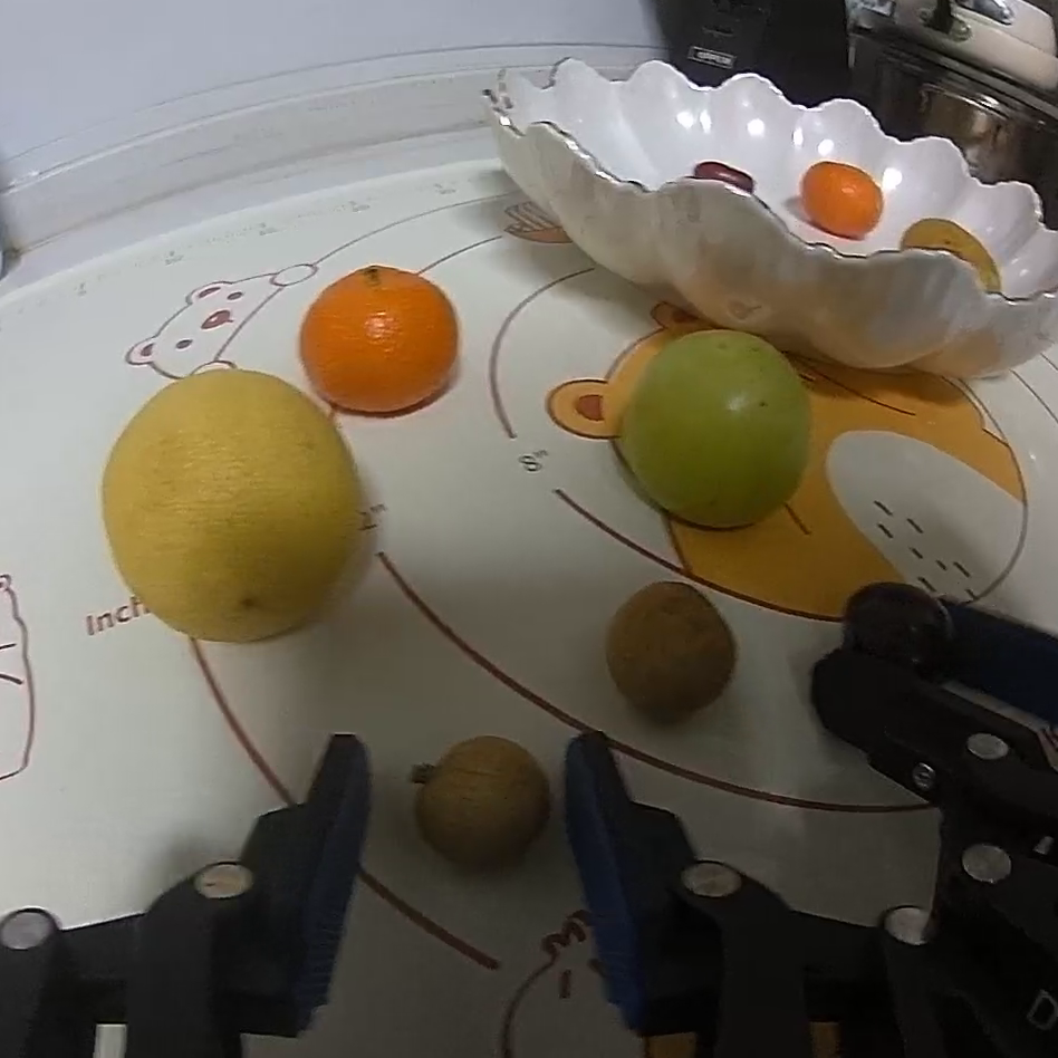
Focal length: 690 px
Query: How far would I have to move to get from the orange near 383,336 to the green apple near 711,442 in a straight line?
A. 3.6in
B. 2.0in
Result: A
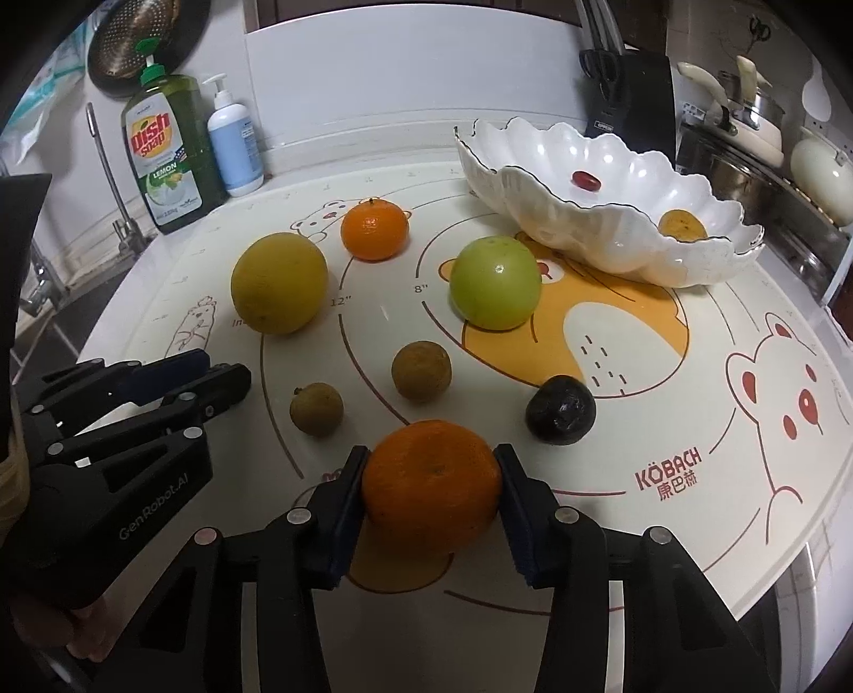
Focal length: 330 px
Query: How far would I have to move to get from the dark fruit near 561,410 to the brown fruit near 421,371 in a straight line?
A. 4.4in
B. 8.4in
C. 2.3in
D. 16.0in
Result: C
